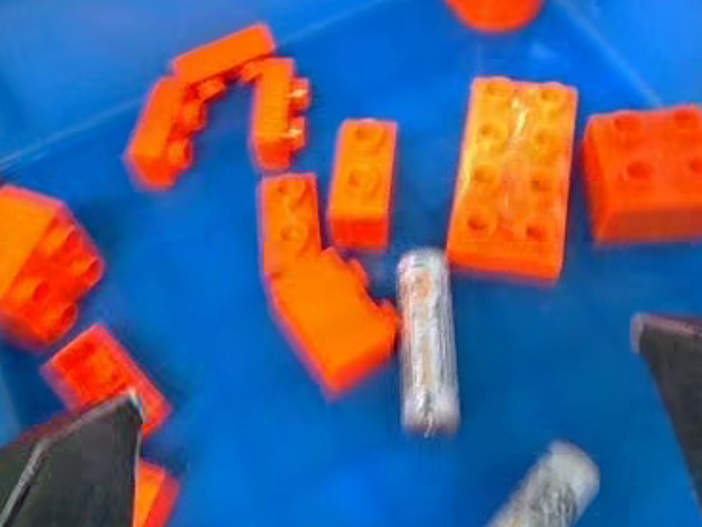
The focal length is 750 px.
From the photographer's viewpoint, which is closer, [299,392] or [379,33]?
[299,392]

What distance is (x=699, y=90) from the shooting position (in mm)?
216

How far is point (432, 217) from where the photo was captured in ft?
0.726

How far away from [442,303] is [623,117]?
0.072 metres

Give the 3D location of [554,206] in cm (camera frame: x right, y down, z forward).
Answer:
(5.4, -1.5, 20.6)

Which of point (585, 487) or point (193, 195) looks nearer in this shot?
point (585, 487)

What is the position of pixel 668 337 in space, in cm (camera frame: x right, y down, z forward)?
(3.9, 0.9, 9.4)

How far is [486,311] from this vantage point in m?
0.206

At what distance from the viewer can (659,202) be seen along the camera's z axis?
199 mm

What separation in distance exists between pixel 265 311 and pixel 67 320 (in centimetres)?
5.6

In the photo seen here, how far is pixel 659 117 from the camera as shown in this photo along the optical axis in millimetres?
212

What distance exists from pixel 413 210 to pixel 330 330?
50mm

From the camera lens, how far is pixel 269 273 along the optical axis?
204 millimetres

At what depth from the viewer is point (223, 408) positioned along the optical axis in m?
0.190

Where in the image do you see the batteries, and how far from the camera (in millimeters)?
(429, 339), 192 millimeters

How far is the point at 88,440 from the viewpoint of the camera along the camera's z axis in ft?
0.275
